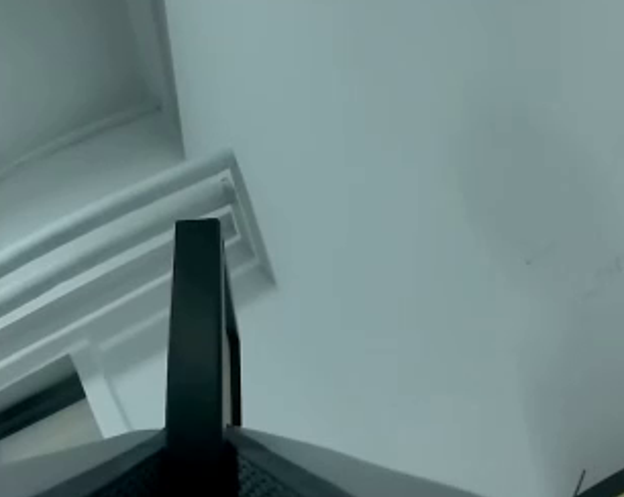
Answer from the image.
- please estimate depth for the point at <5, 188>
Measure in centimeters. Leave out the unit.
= 131.1
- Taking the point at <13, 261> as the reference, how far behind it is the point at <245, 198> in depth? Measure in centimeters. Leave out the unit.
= 58.7
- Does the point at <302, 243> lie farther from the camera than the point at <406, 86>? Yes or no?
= Yes.
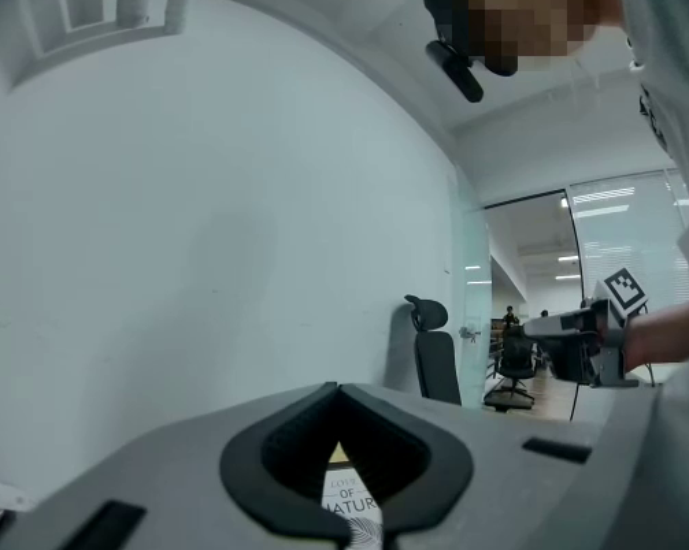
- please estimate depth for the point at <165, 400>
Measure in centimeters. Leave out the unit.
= 37.1
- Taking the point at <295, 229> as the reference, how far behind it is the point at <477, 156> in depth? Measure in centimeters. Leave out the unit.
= 152.5
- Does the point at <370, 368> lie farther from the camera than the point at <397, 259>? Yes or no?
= No.
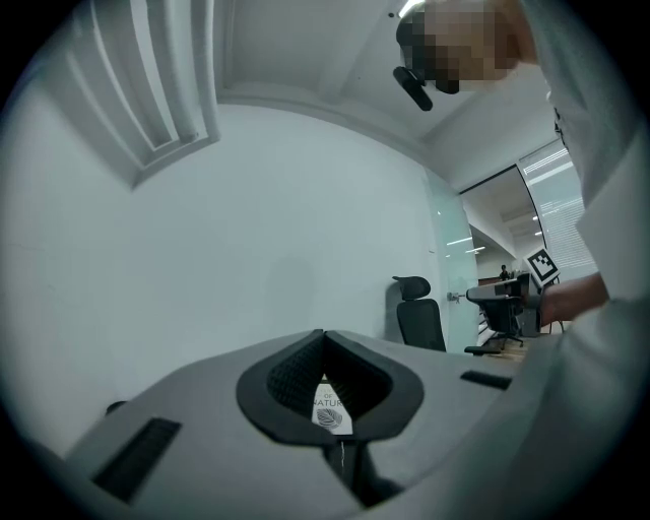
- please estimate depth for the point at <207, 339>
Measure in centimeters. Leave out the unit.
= 58.8
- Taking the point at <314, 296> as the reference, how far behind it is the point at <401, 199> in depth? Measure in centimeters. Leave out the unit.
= 41.0
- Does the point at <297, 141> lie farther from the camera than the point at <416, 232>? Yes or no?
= No.
